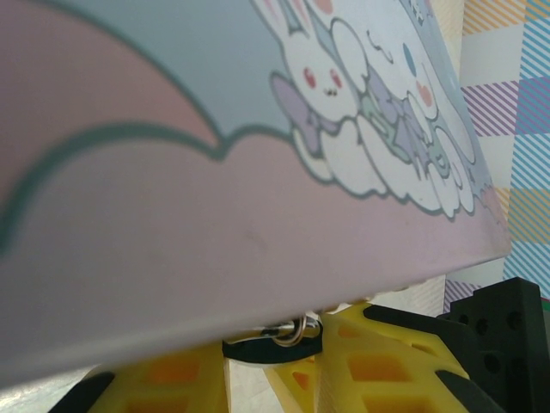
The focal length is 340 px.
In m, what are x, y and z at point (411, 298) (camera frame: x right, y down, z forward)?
(0.182, 0.118, 0.433)

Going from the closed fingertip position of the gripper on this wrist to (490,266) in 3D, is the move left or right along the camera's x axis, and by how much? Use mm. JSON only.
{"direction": "right", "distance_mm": 387}

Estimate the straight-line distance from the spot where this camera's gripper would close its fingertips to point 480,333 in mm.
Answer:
91

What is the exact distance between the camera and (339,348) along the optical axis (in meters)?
0.07

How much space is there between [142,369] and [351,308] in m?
0.08

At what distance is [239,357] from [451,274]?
0.66 m

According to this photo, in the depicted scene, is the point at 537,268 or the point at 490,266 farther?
the point at 490,266

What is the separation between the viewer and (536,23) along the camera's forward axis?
52.6 cm

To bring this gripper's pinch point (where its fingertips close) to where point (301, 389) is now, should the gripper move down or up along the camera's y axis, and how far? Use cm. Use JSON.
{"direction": "down", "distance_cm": 2.5}

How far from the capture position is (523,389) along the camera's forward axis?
0.359 ft

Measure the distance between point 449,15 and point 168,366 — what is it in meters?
0.56

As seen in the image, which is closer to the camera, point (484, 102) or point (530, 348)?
point (530, 348)

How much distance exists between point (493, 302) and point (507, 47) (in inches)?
23.57

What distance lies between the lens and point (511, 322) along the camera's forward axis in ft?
0.40

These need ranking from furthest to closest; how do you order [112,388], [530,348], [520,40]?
[520,40]
[530,348]
[112,388]

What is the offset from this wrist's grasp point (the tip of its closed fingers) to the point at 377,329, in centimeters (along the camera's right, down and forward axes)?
(3.7, 0.8, 2.7)

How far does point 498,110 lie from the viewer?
56.4 centimetres

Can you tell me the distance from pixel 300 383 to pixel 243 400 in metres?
0.10

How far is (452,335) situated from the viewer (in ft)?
0.38

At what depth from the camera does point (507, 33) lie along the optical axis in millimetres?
549

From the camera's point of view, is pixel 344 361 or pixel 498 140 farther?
pixel 498 140

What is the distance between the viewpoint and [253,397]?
20.4 centimetres

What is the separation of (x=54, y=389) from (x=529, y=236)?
66.4 cm

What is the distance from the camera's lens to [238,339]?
0.07 m

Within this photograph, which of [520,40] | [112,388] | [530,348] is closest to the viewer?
[112,388]

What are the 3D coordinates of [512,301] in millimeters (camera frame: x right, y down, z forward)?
(90, 35, 124)

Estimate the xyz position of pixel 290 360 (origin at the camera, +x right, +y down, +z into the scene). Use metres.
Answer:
(0.005, 0.038, 0.084)
